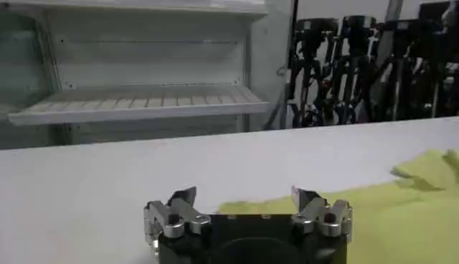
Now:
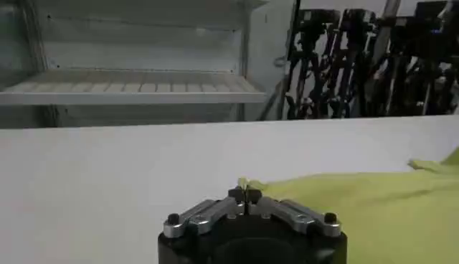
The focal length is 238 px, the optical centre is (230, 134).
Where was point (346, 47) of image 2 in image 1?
[348, 53]
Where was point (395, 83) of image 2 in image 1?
[400, 86]
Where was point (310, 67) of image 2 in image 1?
[312, 74]
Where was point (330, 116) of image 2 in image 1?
[335, 122]
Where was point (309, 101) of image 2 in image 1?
[313, 108]
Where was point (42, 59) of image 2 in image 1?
[56, 80]
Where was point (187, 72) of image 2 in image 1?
[192, 85]
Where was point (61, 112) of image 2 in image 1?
[74, 129]
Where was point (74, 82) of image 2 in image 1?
[85, 101]
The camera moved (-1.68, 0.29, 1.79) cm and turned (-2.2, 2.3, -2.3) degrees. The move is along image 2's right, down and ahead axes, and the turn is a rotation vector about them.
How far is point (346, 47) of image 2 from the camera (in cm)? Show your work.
In image 1: (348, 53)
Lens distortion: small
With the camera's turn undone = (348, 53) rotated by (2.2, -2.3, 2.3) degrees = (341, 49)
Disparity in x = 341 - 346 = -5 px, too small to triangulate
Depth ≈ 119.1 cm
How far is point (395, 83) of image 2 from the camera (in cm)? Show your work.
In image 1: (400, 86)
Lens distortion: small
With the camera's turn undone = (400, 86) rotated by (2.2, -2.3, 2.3) degrees = (389, 84)
Disparity in x = 389 - 395 = -6 px, too small to triangulate
Depth ≈ 120.6 cm
